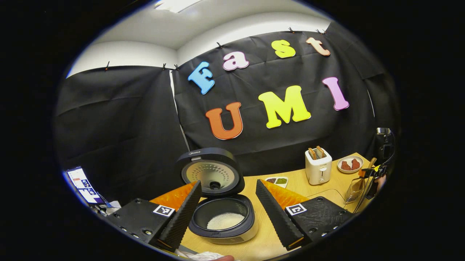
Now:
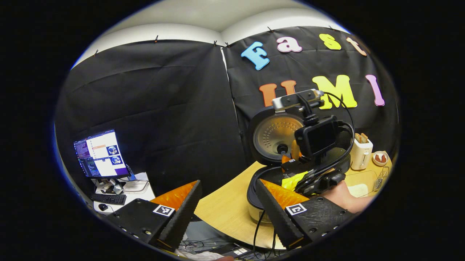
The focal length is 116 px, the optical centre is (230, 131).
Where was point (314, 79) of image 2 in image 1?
[260, 96]
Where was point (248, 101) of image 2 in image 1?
[196, 129]
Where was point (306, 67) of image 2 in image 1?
[252, 85]
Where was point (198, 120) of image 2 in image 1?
[150, 152]
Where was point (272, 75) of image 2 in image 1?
[217, 98]
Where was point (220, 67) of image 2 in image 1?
[168, 94]
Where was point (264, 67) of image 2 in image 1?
[209, 90]
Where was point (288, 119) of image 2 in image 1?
[208, 162]
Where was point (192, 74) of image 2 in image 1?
[140, 105]
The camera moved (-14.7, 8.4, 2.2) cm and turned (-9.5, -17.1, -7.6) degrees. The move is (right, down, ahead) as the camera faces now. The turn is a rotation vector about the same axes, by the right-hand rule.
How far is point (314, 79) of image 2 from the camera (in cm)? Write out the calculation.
Same point in image 1: (260, 96)
Lens distortion: too large to triangulate
Depth ≈ 61.1 cm
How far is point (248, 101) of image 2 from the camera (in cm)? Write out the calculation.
Same point in image 1: (196, 129)
Lens distortion: too large to triangulate
Depth ≈ 99.6 cm
